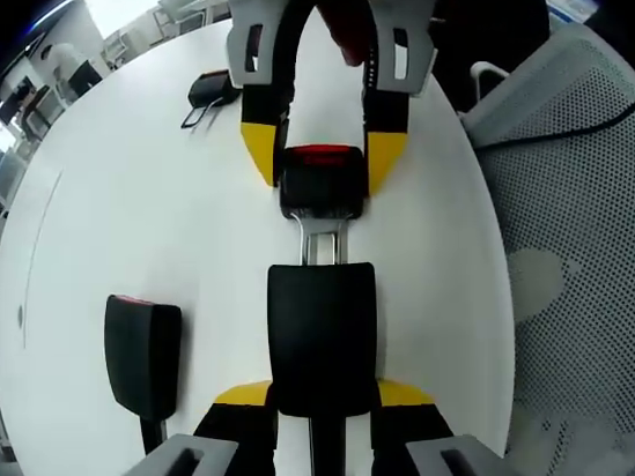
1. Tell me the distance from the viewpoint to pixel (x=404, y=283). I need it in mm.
~132 mm.
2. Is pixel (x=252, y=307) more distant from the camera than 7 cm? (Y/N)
Y.
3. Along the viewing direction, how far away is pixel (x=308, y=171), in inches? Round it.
~5 in.
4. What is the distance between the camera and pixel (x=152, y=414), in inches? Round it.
~4 in.
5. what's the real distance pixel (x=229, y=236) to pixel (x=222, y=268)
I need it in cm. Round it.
~2 cm.
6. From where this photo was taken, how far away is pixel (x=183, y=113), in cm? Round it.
~21 cm.
